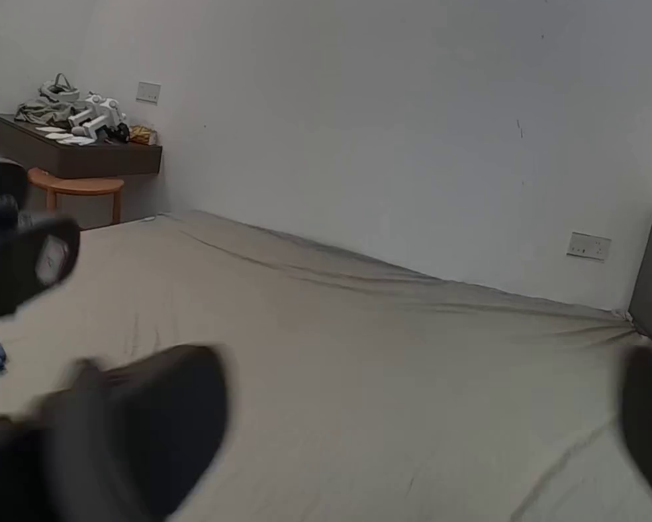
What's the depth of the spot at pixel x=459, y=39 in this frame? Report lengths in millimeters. Approx. 1183 mm
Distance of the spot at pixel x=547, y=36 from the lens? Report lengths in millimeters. Approx. 1059 mm
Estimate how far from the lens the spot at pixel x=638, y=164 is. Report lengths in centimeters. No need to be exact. Approx. 107 cm
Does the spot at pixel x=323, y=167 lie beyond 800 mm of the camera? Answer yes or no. Yes
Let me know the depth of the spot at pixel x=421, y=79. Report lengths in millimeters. Approx. 1275 mm
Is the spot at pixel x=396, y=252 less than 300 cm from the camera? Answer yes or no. Yes
